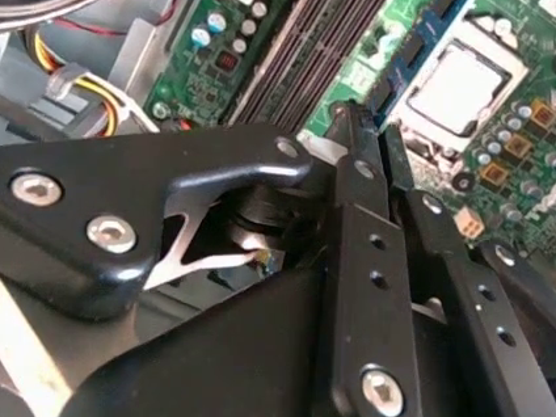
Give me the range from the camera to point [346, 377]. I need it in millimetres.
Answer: 66 mm
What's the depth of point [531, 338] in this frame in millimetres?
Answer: 104 mm
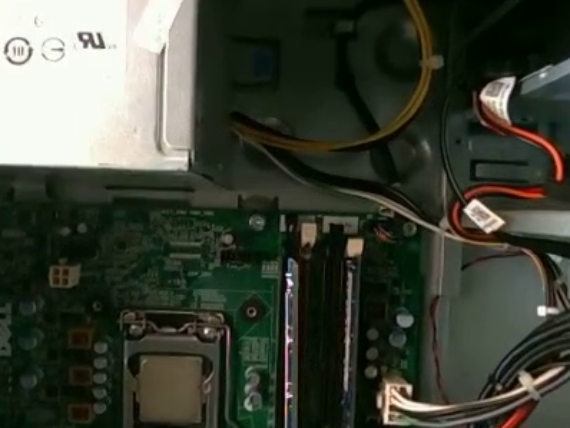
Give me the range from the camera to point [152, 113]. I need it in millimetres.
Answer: 130 mm
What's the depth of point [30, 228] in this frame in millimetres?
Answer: 269 mm
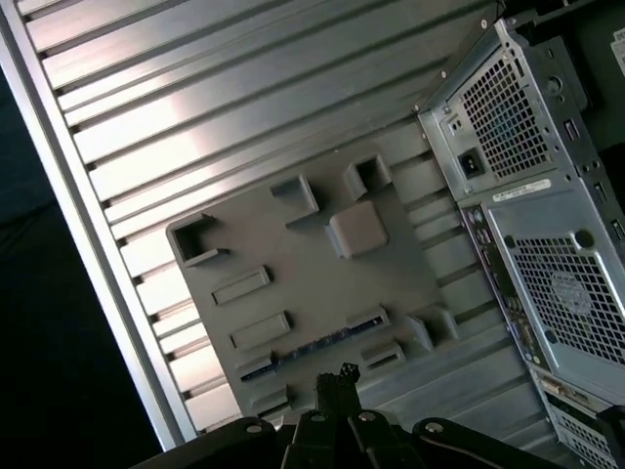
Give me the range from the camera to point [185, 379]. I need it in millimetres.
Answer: 368 mm
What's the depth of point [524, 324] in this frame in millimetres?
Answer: 333 mm
